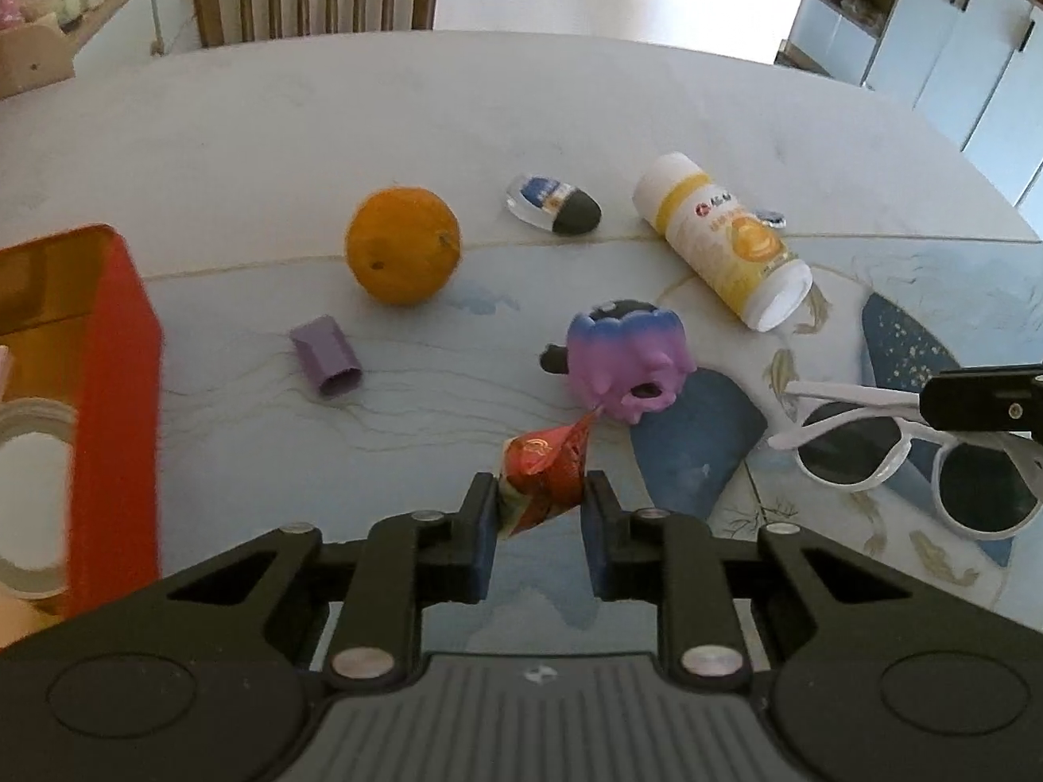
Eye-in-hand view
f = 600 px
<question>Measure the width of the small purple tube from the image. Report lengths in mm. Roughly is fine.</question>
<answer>~24 millimeters</answer>
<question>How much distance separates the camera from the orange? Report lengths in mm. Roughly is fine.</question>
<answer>~246 millimeters</answer>
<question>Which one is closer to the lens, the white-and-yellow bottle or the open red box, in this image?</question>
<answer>the open red box</answer>
